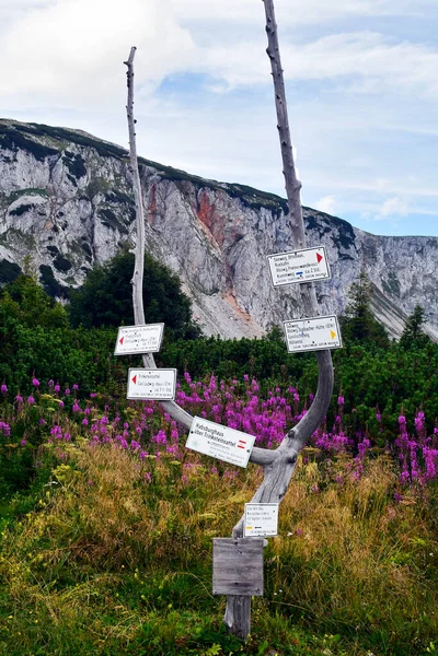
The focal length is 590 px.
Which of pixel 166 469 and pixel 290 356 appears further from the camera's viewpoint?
pixel 290 356

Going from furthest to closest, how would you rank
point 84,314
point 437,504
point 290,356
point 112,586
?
point 84,314 > point 290,356 > point 437,504 > point 112,586

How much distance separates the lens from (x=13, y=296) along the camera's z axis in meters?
27.4

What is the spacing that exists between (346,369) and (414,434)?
2.21 meters

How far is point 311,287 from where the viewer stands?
170 inches

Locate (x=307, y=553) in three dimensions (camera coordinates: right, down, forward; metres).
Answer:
(0.77, 1.97, 5.11)

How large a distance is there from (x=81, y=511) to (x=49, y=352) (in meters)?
5.71

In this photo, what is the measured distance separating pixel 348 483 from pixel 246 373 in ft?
22.6

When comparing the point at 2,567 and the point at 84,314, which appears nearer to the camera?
the point at 2,567

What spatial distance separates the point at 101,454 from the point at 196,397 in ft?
10.1

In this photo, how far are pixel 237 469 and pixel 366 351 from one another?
21.9ft

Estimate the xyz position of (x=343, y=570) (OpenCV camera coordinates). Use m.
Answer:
(1.04, 2.03, 4.92)

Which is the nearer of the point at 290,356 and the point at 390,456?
the point at 390,456

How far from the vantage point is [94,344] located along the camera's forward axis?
578 inches

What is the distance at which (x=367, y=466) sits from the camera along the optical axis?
7.20m

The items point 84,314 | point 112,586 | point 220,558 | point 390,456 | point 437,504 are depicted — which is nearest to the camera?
point 220,558

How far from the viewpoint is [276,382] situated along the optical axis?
11594 millimetres

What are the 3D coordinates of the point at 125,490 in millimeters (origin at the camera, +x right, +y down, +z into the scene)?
(-1004, 1743, 6297)

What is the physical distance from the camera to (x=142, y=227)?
17.8 ft

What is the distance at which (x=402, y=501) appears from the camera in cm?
604

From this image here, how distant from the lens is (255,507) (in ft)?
13.8

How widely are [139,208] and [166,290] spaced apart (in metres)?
23.9

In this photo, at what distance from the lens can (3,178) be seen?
3110 inches
